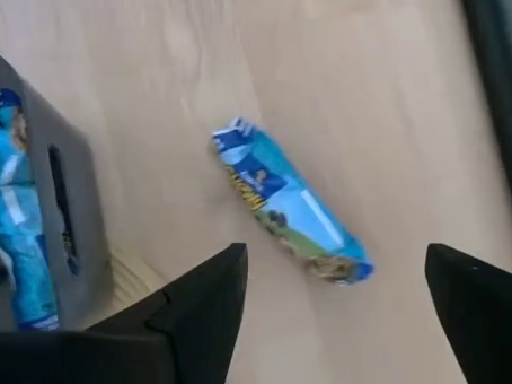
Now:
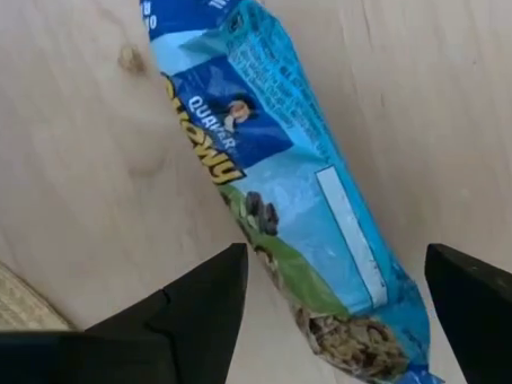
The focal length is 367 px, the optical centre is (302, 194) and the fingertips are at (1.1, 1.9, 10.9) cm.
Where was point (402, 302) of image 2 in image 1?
[350, 245]
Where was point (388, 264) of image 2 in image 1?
[342, 230]
